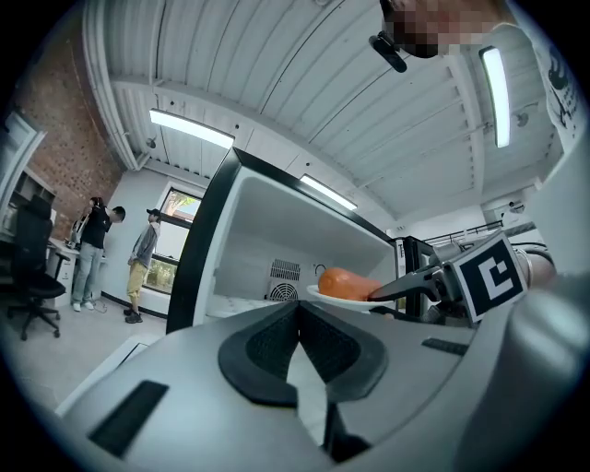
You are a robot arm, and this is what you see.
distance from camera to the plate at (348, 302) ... 0.16 meters.
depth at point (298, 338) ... 0.10 meters.
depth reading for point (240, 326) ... 0.06 meters.
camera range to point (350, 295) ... 0.18 meters.
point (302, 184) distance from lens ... 0.18 meters.
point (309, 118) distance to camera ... 1.34 meters.
